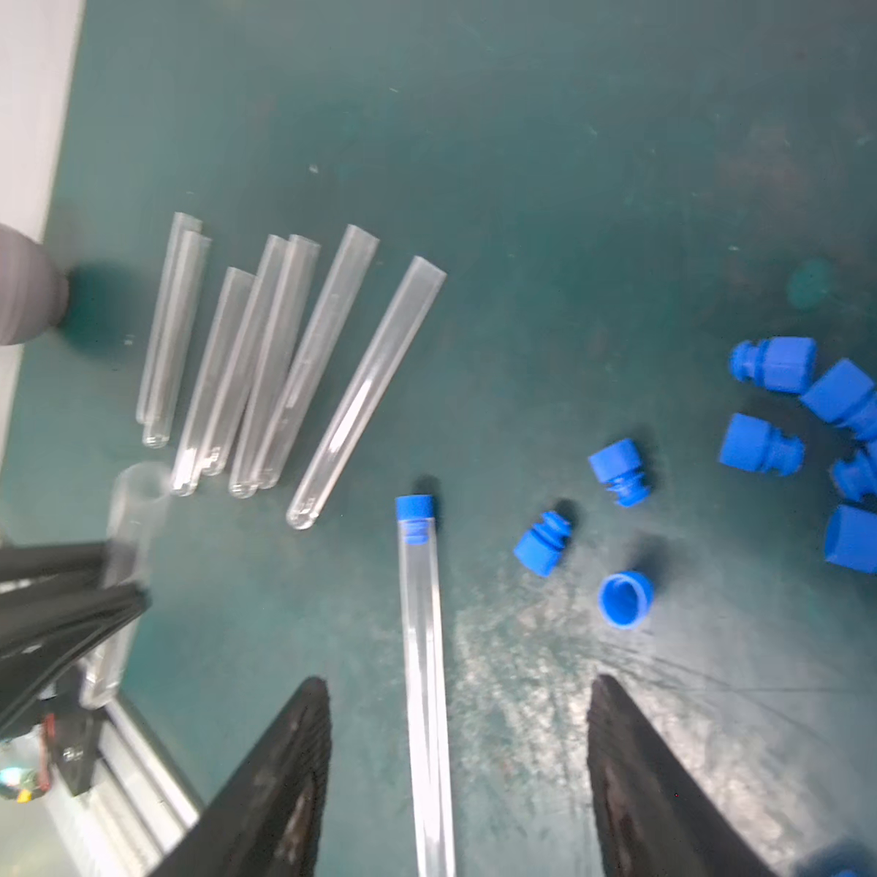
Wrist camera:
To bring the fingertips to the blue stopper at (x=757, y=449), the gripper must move 9.4 cm to the right, 1.4 cm up and 7.2 cm forward.
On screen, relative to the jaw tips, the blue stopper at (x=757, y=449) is higher.
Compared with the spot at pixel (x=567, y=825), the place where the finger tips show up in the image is higher.
